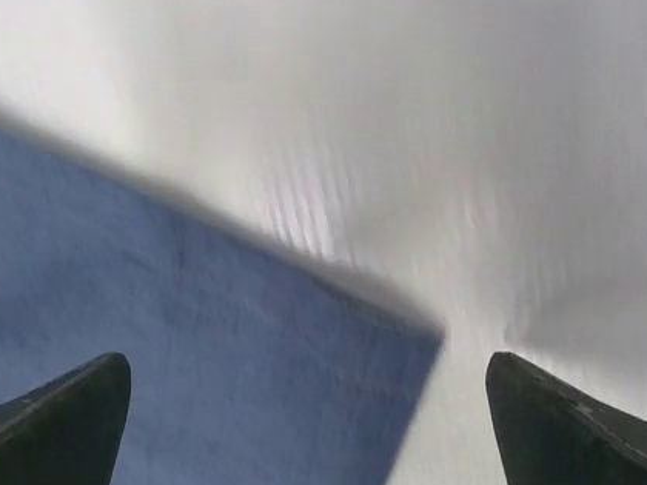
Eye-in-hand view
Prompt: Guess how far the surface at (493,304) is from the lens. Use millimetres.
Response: 149 mm

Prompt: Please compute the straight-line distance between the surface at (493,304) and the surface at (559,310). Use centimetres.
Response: 1.6 cm

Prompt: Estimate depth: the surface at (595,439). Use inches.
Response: 3.7 in

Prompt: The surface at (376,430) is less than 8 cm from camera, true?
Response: No

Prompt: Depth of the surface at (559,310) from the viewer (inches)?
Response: 5.6 in

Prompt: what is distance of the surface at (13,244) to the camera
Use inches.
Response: 9.2 in

